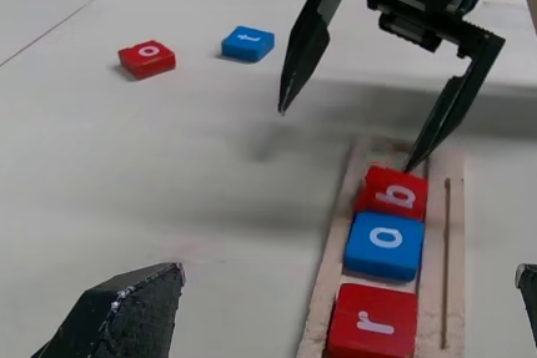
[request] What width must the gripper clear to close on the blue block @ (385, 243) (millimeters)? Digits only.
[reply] 33
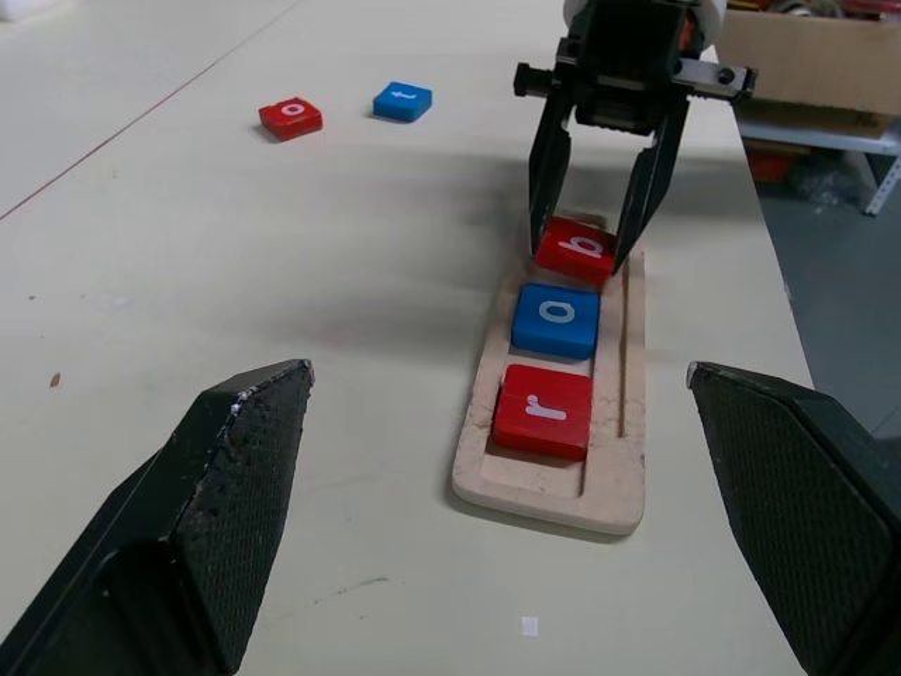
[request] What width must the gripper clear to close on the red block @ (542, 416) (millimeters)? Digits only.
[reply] 33
